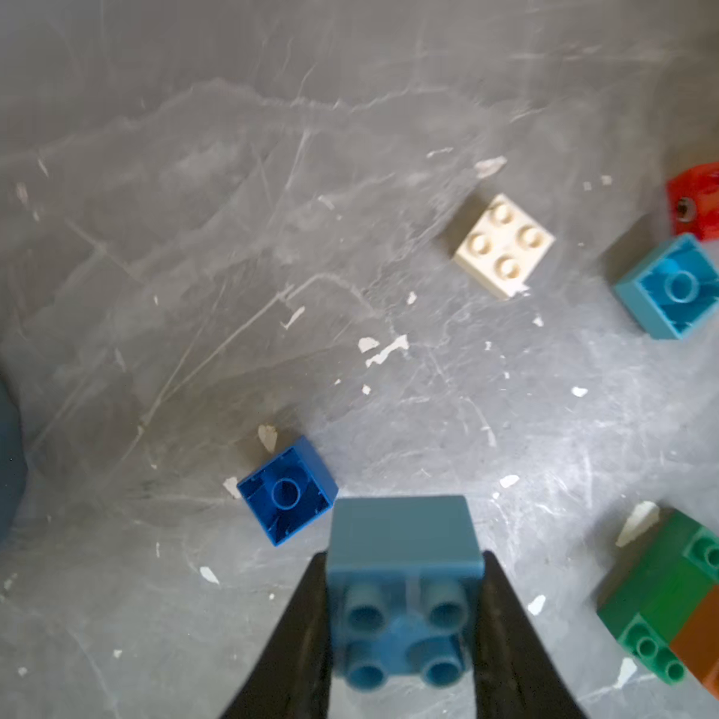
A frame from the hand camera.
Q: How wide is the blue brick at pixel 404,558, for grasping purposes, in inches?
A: Maybe 1.2 in.
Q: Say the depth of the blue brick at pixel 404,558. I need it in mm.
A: Close to 79 mm.
